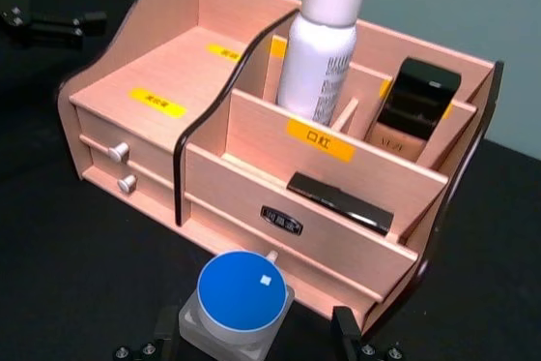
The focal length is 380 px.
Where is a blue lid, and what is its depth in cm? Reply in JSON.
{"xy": [242, 285], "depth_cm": 22.9}
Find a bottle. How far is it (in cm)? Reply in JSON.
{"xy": [323, 31], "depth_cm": 23.0}
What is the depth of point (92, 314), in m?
0.263
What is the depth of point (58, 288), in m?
0.273
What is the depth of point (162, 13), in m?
0.341
